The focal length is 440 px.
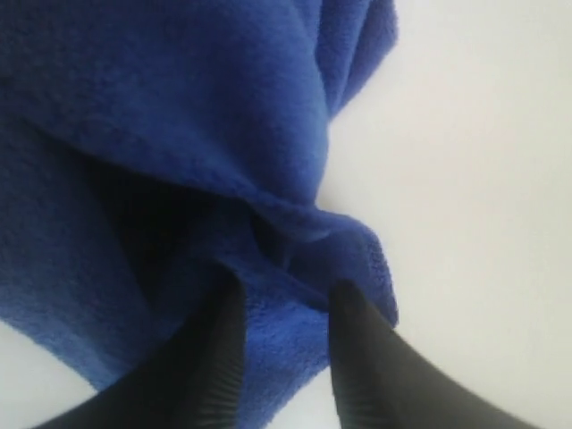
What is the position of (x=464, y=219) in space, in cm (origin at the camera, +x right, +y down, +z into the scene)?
(7.5, 0.9, 18.6)

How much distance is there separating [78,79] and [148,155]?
20 mm

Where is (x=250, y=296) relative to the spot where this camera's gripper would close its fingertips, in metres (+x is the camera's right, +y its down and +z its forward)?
(-0.009, -0.003, 0.007)

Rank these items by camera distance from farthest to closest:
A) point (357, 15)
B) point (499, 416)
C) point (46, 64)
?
point (357, 15), point (46, 64), point (499, 416)

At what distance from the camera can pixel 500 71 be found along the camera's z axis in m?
0.19

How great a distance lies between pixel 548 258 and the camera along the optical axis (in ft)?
0.66

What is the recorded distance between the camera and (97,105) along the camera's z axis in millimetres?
88

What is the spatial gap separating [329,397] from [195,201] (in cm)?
9.4

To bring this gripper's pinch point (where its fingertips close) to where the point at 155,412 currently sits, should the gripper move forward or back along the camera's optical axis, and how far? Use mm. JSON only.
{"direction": "back", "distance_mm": 59}

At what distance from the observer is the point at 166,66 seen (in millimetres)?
94

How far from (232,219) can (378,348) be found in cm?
5.8

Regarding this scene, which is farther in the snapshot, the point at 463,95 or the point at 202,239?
the point at 463,95

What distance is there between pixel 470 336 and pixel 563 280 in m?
0.06

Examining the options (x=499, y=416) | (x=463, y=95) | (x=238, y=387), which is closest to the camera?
(x=499, y=416)

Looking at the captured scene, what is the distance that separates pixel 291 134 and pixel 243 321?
0.05 meters

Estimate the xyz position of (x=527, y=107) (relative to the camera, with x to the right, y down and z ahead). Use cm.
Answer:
(10.8, -4.0, 19.7)

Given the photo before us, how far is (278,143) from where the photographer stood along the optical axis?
106mm

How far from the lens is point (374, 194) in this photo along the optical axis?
0.17 meters

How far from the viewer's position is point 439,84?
18.1 cm

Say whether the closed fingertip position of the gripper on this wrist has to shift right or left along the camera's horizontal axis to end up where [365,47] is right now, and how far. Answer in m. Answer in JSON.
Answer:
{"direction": "right", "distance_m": 0.029}

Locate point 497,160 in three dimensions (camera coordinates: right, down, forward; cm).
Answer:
(9.2, -1.6, 19.2)

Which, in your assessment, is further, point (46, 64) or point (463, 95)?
point (463, 95)

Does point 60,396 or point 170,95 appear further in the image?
point 60,396

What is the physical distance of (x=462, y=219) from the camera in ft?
0.61

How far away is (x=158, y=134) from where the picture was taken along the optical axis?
0.310ft

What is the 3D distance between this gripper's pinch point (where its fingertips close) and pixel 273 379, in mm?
27

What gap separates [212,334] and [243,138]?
0.148 ft
